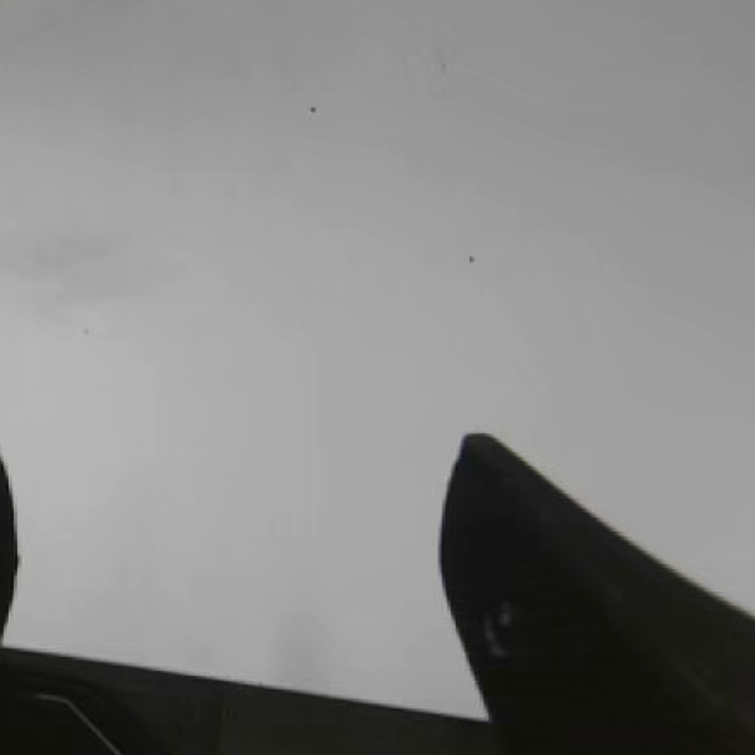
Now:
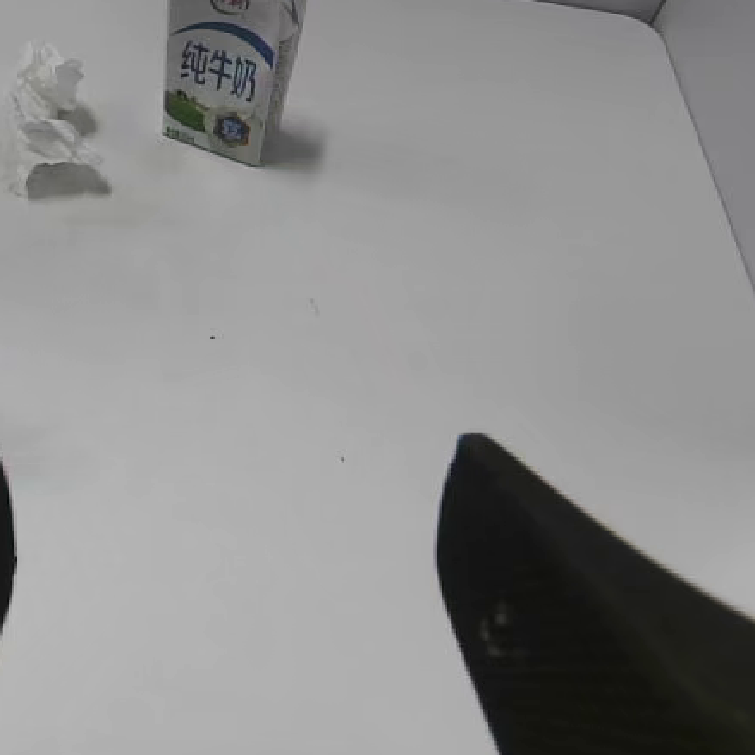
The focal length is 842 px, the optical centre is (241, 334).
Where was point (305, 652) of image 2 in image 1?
[430, 487]
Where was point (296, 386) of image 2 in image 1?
[420, 170]
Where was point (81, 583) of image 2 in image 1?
[181, 414]
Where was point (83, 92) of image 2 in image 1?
out of view
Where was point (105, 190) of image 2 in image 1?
out of view
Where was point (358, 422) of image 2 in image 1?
[496, 213]
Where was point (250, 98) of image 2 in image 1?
out of view
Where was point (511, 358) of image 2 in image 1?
[695, 120]
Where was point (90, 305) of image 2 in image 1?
[166, 74]
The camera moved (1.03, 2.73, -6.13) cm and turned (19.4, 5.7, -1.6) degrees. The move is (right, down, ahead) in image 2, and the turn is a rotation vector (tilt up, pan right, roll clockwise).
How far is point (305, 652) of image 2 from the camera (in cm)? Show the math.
Same point in image 1: (430, 487)
Lens distortion: small
Corrected for the turn = (430, 487) rotated by (-19.4, -5.7, 1.6) degrees = (353, 813)
Disparity in y = 813 - 652 = 161 px
Pixels from centre = 813 - 334 = 479 px
Depth = (focal length * move down - pixels from centre * move ahead) / disparity = (842 * 2.73 - 479 * (-6.13)) / 161 = (2298.66 - (-2936.27)) / 161 = 5234.93 / 161 = 32.5 cm
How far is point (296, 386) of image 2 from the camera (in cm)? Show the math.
Same point in image 1: (420, 170)
Lens distortion: small
Corrected for the turn = (420, 170) rotated by (-19.4, -5.7, 1.6) degrees = (333, 462)
Disparity in y = 462 - 386 = 76 px
Pixels from centre = 462 - 334 = 128 px
Depth = (focal length * move down - pixels from centre * move ahead) / disparity = (842 * 2.73 - 128 * (-6.13)) / 76 = (2298.66 - (-784.64)) / 76 = 3083.3 / 76 = 40.6 cm
